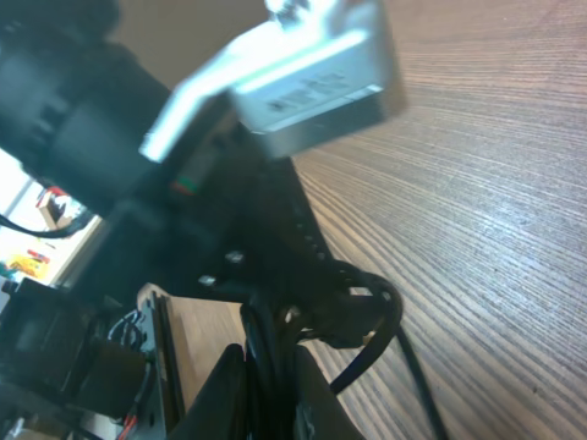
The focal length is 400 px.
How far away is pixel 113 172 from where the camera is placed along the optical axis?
121 mm

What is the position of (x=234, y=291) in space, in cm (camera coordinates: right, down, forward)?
(-2.1, 2.5, 13.7)

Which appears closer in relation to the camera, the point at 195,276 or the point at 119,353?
the point at 195,276

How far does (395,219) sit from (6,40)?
243 mm

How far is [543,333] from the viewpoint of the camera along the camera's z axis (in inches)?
7.28

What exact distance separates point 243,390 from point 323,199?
0.303 meters

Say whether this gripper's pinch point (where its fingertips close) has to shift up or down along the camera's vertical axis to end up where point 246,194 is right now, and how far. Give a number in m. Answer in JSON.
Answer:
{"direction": "up", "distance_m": 0.043}

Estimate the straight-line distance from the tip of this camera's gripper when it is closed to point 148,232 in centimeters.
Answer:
4.8

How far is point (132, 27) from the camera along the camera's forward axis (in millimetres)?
713

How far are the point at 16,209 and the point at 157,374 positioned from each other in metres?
2.213

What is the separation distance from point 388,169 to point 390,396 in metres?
0.175

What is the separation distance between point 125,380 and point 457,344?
10.92 inches

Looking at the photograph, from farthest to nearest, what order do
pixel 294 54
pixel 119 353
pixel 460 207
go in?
pixel 119 353
pixel 460 207
pixel 294 54

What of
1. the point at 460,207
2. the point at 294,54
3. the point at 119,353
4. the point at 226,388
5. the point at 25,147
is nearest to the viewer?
the point at 226,388

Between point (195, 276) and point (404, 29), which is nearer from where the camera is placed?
point (195, 276)

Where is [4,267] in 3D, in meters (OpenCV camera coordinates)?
(-1.526, 0.249, 1.992)

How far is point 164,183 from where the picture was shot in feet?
0.356

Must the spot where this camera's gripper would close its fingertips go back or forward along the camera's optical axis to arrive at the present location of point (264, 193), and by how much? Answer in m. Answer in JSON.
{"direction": "forward", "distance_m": 0.035}

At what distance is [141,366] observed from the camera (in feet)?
1.189

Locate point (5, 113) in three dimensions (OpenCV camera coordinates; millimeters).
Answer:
(-89, -33, 117)

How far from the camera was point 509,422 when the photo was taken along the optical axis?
0.176 metres

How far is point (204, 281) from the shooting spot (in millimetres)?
129

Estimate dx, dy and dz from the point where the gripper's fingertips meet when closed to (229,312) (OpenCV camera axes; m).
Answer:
(-0.057, 0.054, 0.285)

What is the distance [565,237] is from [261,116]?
173mm

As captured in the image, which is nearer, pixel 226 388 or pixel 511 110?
pixel 226 388

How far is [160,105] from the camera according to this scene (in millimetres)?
129

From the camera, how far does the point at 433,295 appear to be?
23.5 centimetres
